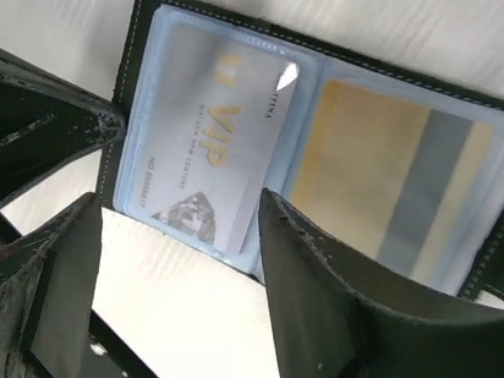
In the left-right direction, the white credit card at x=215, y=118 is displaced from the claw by 1.3 centimeters to the right.
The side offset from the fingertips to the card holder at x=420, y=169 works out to 8.0 centimeters to the right.
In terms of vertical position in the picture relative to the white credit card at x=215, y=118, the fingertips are further down.
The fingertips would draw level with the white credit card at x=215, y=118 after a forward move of 5.5 centimeters.
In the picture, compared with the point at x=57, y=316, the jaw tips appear higher.
